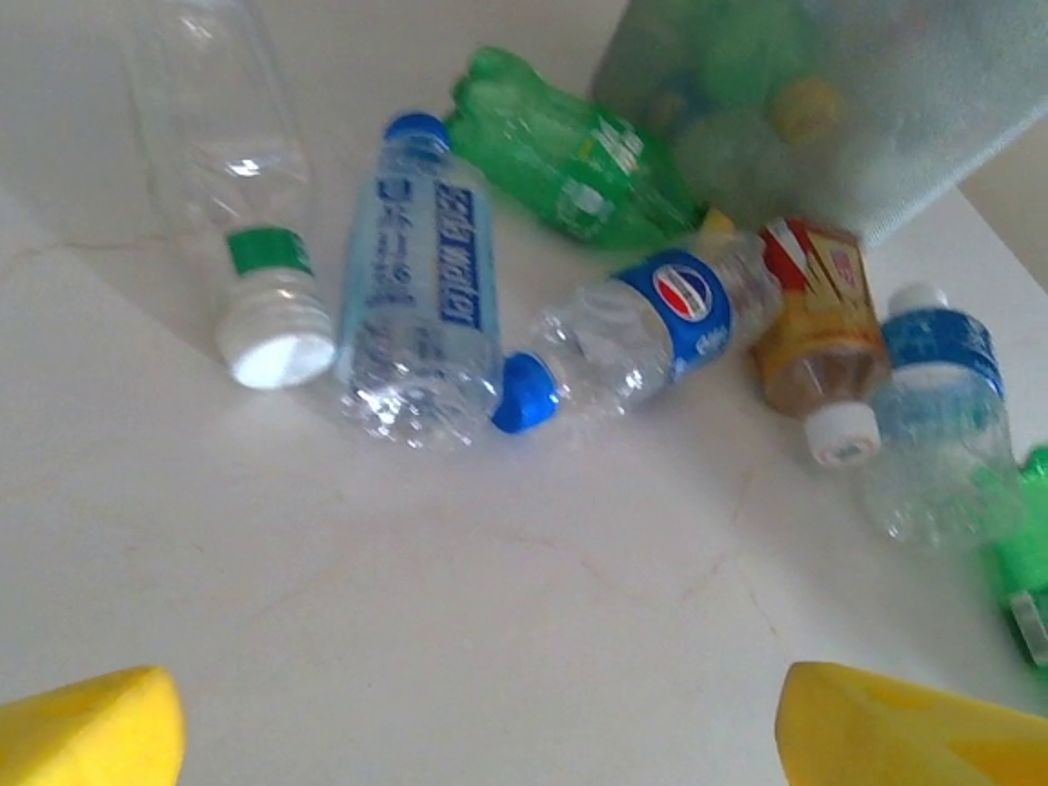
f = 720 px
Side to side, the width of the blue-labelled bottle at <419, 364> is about 55 millimeters.
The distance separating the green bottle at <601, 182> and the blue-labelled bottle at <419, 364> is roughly 165 millimeters.
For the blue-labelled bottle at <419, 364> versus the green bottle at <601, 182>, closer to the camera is the blue-labelled bottle.
